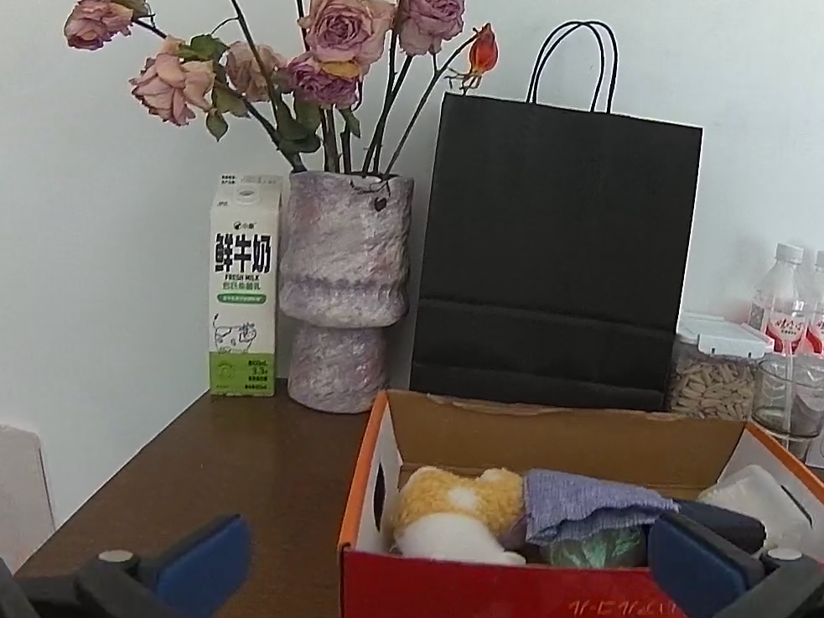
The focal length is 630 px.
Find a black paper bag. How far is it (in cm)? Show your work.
Location: (561, 216)
Edge pixels: (430, 197), (690, 230)
Span in the image = √((690 − 430)² + (230 − 197)²) = 262 px
Physical span ≈ 25.0 cm
Distance = focal length × physical span / span in the image = 630 × 25.0 / 262 = 60.1 cm
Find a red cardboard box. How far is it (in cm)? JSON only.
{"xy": [402, 606], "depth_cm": 30.1}
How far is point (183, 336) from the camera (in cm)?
74.2
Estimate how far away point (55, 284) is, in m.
0.733
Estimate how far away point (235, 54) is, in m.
0.538
